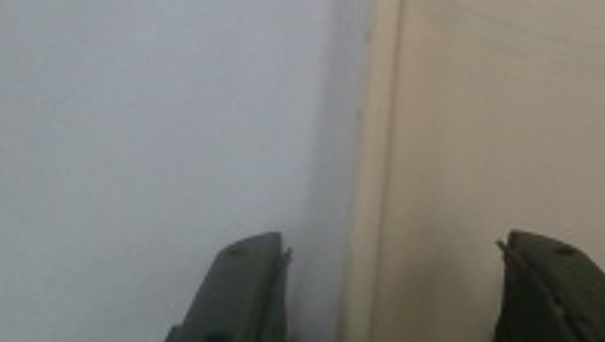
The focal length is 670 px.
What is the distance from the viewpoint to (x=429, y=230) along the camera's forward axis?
114 mm

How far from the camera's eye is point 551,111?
122 millimetres

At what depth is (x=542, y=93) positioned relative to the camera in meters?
0.123

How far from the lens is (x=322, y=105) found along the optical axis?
0.395 ft

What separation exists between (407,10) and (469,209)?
0.129 ft

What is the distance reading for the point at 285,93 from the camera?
0.121 metres

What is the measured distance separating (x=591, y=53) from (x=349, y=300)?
0.066 metres

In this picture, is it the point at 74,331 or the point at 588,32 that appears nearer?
the point at 74,331

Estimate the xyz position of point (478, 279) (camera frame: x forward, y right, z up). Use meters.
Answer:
(0.111, 0.030, -0.019)

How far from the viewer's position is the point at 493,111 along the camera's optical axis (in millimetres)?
121

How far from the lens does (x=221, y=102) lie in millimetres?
120

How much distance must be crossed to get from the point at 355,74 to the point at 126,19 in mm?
42

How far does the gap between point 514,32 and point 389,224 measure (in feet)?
0.148

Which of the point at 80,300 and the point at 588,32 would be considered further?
the point at 588,32

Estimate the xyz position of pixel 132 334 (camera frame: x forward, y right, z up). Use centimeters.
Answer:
(10.6, -2.7, -2.7)

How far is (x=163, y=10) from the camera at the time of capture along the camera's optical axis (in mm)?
125

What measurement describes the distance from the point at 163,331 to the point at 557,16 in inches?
3.65

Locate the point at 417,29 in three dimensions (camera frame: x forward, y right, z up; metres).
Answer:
(0.126, 0.021, 0.026)

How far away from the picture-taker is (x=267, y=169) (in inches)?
4.57
